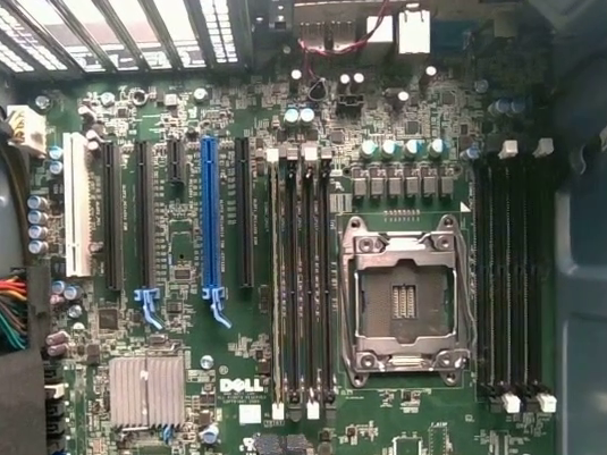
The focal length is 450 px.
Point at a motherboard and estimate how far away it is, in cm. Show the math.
Pixel: (262, 250)
Opposite edges: (53, 298), (479, 285)
Size in pixels = sqrt((479 - 53)^2 + (298 - 285)^2) = 426 px
Real size: about 26.3 cm
Distance = focal length * real size / size in pixels = 450 * 26.3 / 426 = 27.8 cm
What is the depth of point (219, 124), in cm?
28.0
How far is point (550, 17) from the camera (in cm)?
22.2
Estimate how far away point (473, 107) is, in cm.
27.4
